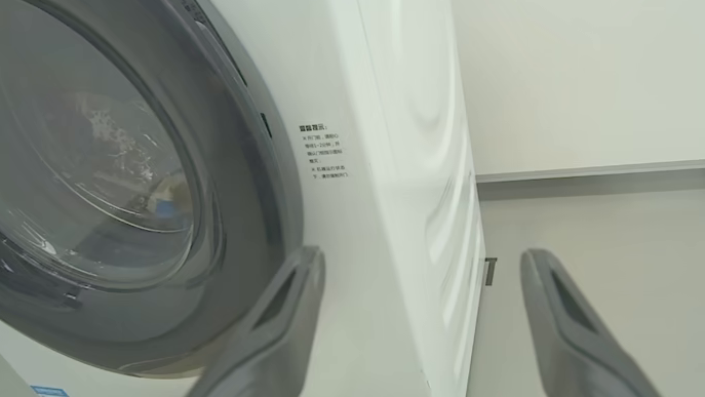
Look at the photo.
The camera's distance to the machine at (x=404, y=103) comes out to 44.2 cm.
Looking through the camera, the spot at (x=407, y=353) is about 45.3 cm away.
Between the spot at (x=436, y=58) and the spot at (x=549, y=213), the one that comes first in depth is the spot at (x=436, y=58).
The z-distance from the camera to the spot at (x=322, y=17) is 31.4 cm.
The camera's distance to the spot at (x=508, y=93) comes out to 87.0 cm.
